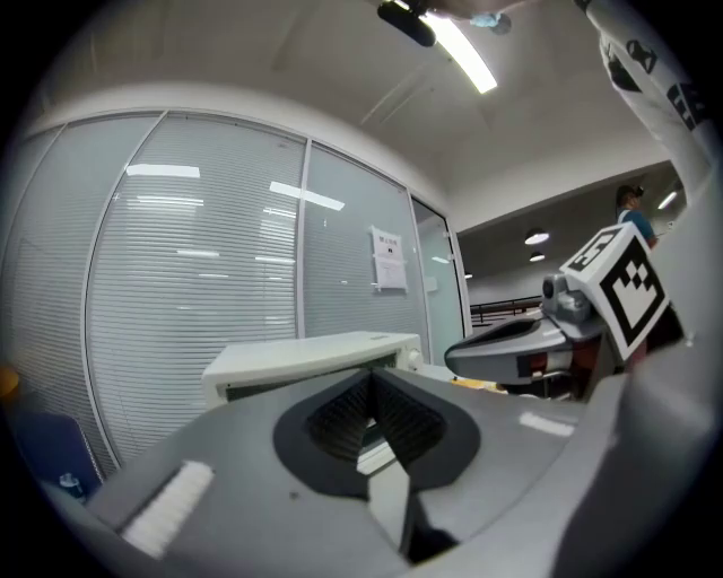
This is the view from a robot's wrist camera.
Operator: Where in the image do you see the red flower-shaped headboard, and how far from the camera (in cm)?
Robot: The camera can't see the red flower-shaped headboard from here.
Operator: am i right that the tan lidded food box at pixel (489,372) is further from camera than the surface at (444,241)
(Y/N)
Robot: I don't see the tan lidded food box anywhere in the frame.
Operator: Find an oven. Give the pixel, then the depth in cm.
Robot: (311,359), 23.4 centimeters
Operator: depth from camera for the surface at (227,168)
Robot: The depth is 67.0 centimeters.
